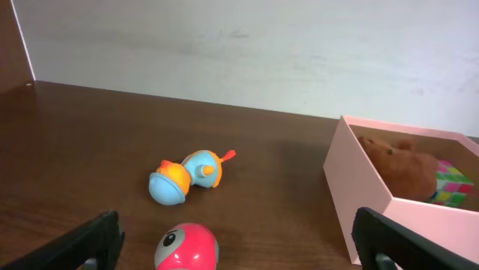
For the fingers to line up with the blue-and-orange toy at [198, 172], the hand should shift 5.6 centimetres to the left.
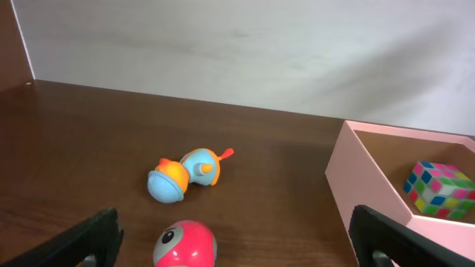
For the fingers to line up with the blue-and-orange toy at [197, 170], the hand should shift 5.5 centimetres to the left.
